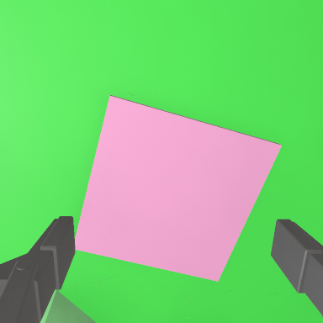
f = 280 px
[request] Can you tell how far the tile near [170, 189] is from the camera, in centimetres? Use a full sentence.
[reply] The tile near [170, 189] sits 14.5 centimetres from the camera.
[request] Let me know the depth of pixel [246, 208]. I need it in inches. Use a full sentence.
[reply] In this image, the depth of pixel [246, 208] is roughly 6.0 inches.
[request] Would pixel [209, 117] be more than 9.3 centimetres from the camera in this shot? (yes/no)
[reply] yes
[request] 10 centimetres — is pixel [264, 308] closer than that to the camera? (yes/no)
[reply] no
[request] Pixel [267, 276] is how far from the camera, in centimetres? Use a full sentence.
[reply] Looking through the camera, pixel [267, 276] is about 17.2 centimetres away.
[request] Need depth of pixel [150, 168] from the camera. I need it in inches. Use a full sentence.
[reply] The distance between the lens and pixel [150, 168] is 5.5 inches.
